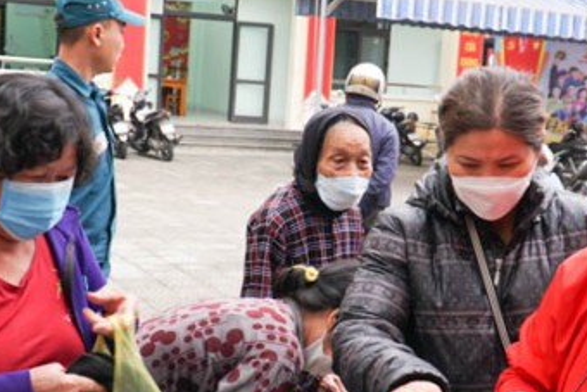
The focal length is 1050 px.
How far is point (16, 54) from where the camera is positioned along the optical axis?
68.9ft

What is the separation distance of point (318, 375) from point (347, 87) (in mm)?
4151

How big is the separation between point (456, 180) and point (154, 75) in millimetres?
20166

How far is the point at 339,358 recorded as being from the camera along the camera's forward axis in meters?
2.42

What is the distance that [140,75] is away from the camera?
804 inches

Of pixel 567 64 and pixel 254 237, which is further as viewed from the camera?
pixel 567 64

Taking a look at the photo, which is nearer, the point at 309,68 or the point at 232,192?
the point at 232,192

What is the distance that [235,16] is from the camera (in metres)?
22.9

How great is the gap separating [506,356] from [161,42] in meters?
20.7

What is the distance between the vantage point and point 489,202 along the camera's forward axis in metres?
2.47

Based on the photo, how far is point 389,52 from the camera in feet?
75.8

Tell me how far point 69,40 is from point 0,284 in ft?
5.85

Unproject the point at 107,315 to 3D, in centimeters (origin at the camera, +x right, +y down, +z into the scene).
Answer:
(-47, 30, 264)

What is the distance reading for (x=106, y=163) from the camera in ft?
12.8

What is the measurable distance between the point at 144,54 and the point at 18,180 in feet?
60.6

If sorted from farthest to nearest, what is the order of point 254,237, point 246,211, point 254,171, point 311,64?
point 311,64, point 254,171, point 246,211, point 254,237

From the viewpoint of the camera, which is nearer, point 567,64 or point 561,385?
point 561,385

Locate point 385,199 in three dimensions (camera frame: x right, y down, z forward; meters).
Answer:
(0.52, 0.02, 5.95)

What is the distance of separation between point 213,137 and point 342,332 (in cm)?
1839

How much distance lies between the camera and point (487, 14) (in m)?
14.3

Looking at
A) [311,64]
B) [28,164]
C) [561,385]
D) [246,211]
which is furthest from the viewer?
[311,64]

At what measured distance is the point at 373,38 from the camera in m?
23.1

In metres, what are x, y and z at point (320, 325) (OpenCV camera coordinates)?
(0.08, 0.39, 3.18)
